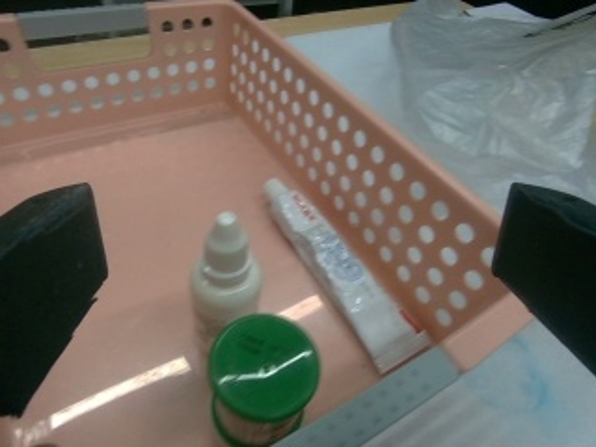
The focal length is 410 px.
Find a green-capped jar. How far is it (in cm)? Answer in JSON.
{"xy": [263, 364], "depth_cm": 14.1}
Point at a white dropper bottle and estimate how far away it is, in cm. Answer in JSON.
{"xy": [226, 274], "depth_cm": 15.5}
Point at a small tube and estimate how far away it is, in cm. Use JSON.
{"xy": [393, 339], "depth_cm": 20.3}
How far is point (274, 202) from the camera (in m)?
0.253
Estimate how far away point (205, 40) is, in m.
0.307
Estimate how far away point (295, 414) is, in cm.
13.2
